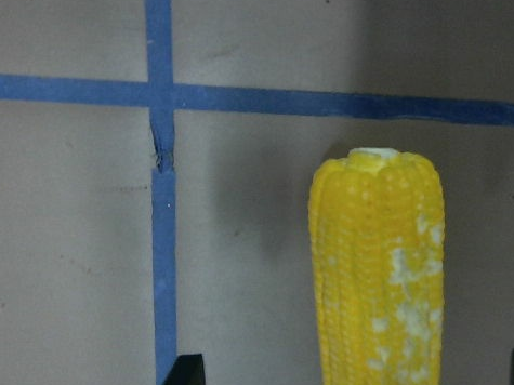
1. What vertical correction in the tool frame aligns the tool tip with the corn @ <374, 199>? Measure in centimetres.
Up 5.3 centimetres.
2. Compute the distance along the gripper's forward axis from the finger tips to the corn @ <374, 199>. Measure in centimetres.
0.6 centimetres.
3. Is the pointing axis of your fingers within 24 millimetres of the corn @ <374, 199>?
Nope.
